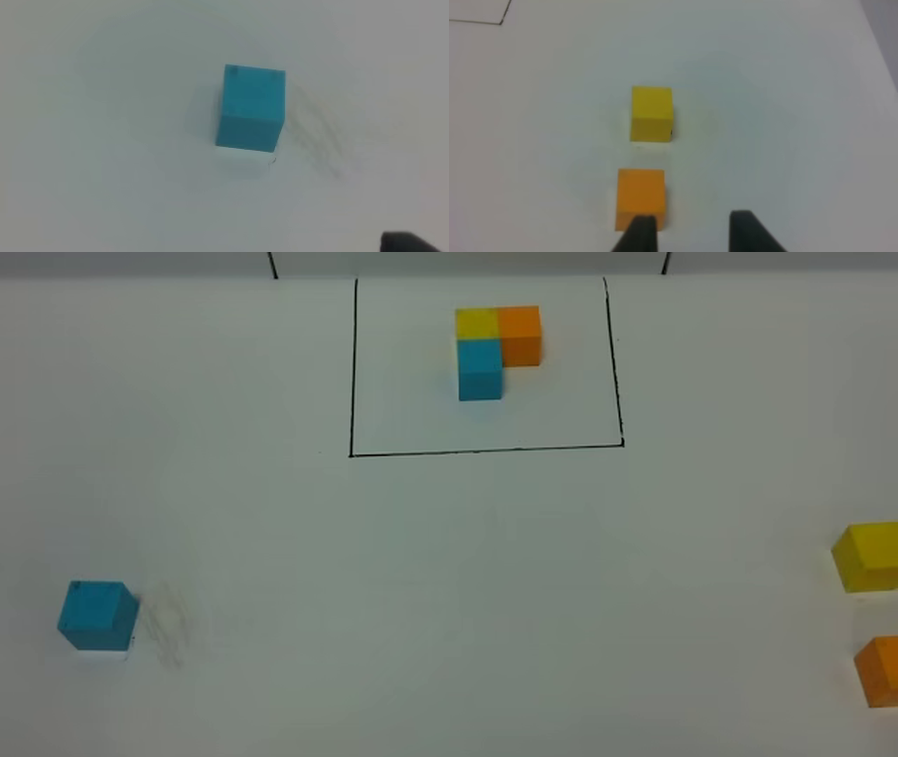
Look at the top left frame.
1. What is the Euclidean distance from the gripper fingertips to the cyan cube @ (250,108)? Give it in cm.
21.0 centimetres
